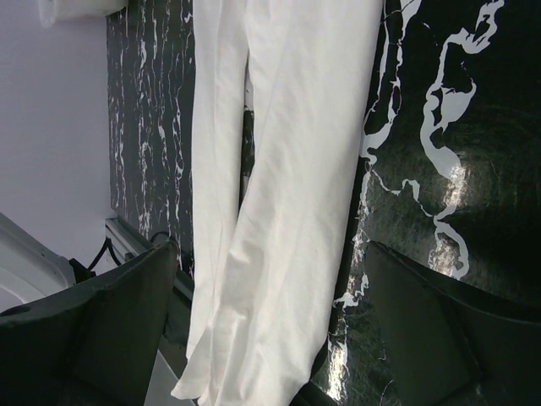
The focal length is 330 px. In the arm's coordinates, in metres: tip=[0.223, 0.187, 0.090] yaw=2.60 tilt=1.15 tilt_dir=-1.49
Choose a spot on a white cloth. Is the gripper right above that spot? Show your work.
White cloth: pixel (267, 258)
Where the gripper would land: (374, 236)
Error right in the image ~ -0.100 m
Error up in the image ~ -0.026 m
Image right, in the arm's axes = (cos(yaw), sin(yaw)) = (cos(2.60), sin(2.60)) = (-0.857, 0.516)
Image up, in the arm's axes = (-sin(yaw), cos(yaw)) = (-0.516, -0.857)
Move = error right * image right + error up * image up = -0.100 * (-0.857, 0.516) + (-0.026) * (-0.516, -0.857) = (0.099, -0.029) m
New position = tip + move = (0.223, 0.187) + (0.099, -0.029) = (0.322, 0.158) m
Distance to move = sqrt(0.099**2 + (-0.029)**2) = 0.103 m
Lined up (within 0.02 m)? 0.103 >= 0.02, so no
